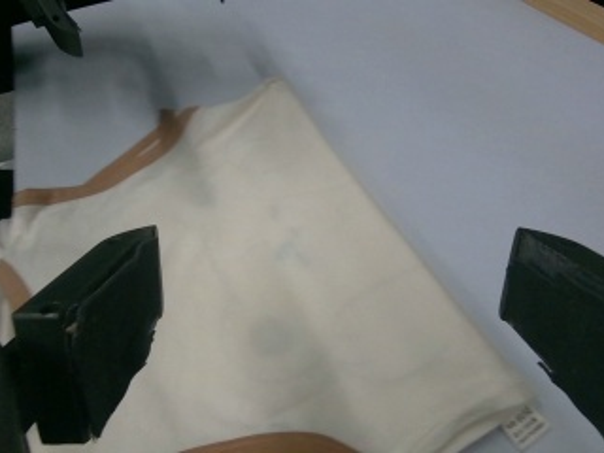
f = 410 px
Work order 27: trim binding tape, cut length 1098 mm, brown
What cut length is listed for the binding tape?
1098 mm

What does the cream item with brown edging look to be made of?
Soft fabric, maybe cotton

How far do you reckon the cloth at x=268, y=284 is from the small white label at x=525, y=425, in cm? Round it.
about 14 cm

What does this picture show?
A cream piece of fabric with brown edging lying on a pale surface between two dark gripper fingers.

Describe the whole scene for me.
A cream garment or cloth with brown trim is spread out on a pale bluish-grey surface, with a small white tag sticking out near the bottom right. Dark gripper fingers show at the left and right edges. Another dark object pokes in at the top left, and there's a strip of wood-coloured edge at the top right.

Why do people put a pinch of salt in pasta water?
It seasons the pasta as it cooks.

farther from camera: the spot at pixel x=357, y=112 or the spot at pixel x=442, y=250?
the spot at pixel x=357, y=112

